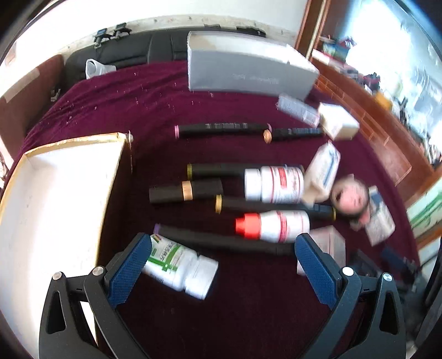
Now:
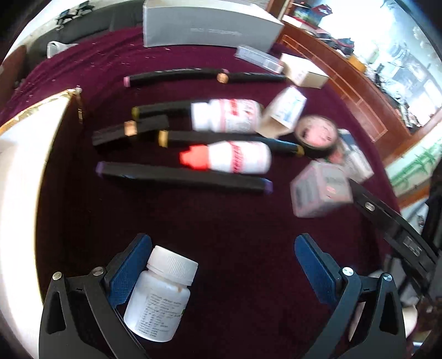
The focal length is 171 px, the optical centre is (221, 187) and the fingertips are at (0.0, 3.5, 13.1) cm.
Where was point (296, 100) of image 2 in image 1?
[332, 159]
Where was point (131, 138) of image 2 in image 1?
[187, 199]
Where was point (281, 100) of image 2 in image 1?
[320, 161]
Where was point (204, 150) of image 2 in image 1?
[256, 219]
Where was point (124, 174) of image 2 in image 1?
[181, 238]
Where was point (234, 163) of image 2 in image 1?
[281, 234]
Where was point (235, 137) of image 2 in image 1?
[282, 206]
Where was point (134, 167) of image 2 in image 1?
[190, 231]
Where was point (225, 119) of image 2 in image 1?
[273, 189]
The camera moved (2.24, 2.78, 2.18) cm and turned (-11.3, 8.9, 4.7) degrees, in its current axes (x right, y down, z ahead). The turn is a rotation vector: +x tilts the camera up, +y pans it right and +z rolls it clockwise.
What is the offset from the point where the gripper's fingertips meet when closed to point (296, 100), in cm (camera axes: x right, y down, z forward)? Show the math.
In image 1: (332, 159)
Lens distortion: too large to triangulate
Estimated depth: about 21.1 cm
Right of the camera: about 11.1 cm
Down from the camera: about -12.9 cm
Offset = (right, down, depth) - fingertips = (11.1, -12.9, 21.1) - (0.0, 3.5, 13.1) = (11.1, -16.4, 8.0) cm
Between the fingers? no
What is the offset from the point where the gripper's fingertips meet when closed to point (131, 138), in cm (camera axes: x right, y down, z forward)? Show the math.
In image 1: (187, 199)
Lens distortion: too large to triangulate
Estimated depth: about 13.3 cm
Right of the camera: about -8.0 cm
Down from the camera: about -4.4 cm
Offset = (right, down, depth) - fingertips = (-8.0, -4.4, 13.3) - (0.0, 3.5, 13.1) = (-8.0, -7.9, 0.2) cm
Between the fingers? no
